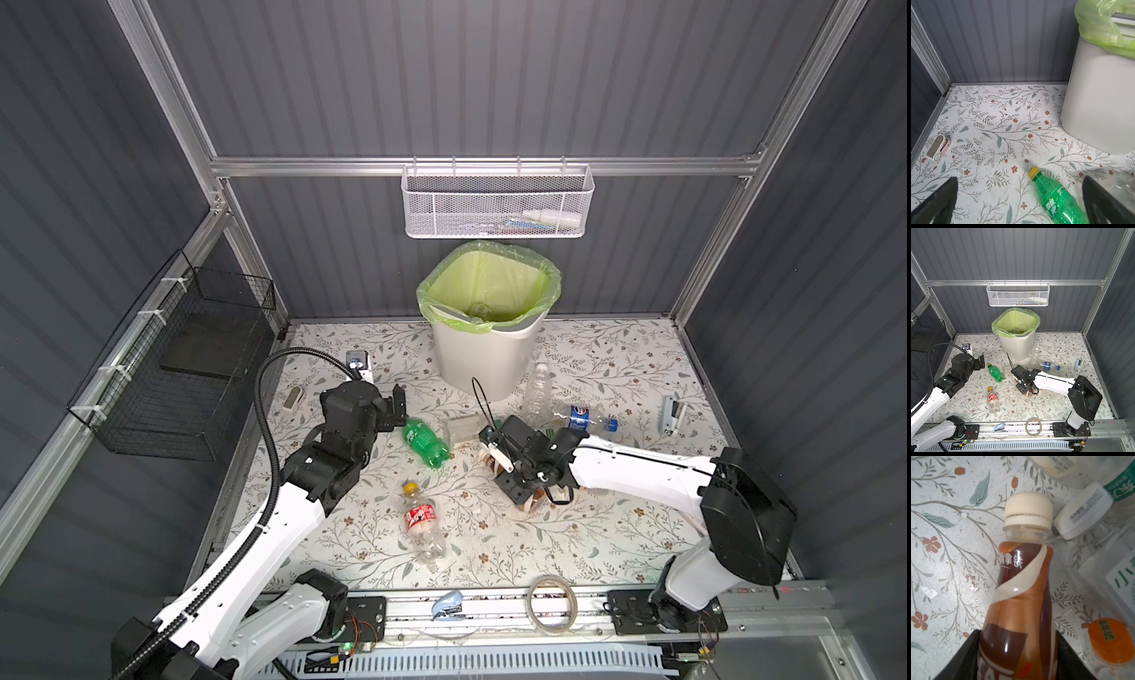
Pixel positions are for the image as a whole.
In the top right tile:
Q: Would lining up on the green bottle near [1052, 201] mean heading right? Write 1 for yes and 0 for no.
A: 1
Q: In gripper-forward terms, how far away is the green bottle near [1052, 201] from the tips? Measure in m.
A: 0.083 meters
